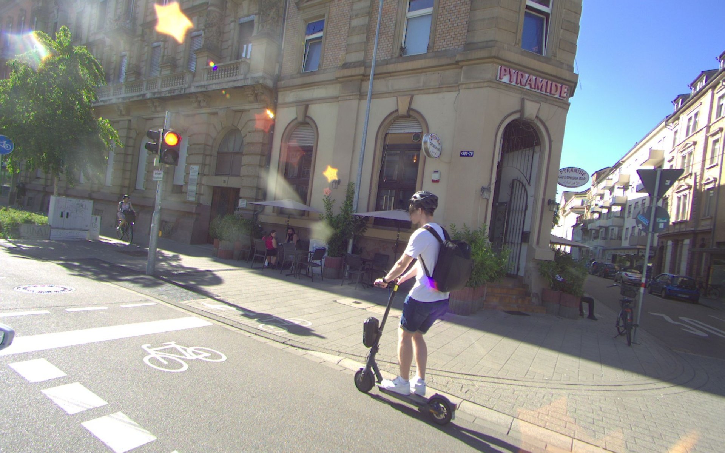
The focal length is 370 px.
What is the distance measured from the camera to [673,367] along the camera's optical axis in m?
6.60

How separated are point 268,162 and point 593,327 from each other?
11399 mm

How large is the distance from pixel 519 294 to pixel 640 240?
115 feet

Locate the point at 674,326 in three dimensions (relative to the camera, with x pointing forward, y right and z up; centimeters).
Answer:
(1177, 982, -272)

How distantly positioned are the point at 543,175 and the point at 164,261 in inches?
436

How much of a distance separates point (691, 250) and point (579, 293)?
22.6 m

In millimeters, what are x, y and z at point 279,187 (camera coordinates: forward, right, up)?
(13654, -3093, 1740)

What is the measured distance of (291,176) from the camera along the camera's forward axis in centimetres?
1448

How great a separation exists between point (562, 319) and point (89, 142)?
57.3 feet

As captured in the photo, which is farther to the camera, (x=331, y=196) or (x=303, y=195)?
(x=303, y=195)

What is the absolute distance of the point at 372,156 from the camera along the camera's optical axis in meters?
11.6

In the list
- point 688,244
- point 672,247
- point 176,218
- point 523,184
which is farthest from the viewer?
point 672,247

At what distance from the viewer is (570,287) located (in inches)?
392

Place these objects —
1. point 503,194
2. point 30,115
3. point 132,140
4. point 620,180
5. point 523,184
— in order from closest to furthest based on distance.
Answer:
point 523,184 → point 503,194 → point 30,115 → point 132,140 → point 620,180

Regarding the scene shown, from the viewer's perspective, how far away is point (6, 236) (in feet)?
38.0

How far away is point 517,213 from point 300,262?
651 cm

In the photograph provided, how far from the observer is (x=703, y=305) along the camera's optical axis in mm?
20466

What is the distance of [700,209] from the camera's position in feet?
90.5

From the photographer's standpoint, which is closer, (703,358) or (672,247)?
(703,358)

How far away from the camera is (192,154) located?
16.3 m

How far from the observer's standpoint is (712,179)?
25925 mm

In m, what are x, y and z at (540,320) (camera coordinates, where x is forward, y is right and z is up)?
(8.82, 4.16, -1.91)

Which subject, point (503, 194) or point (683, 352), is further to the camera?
point (503, 194)
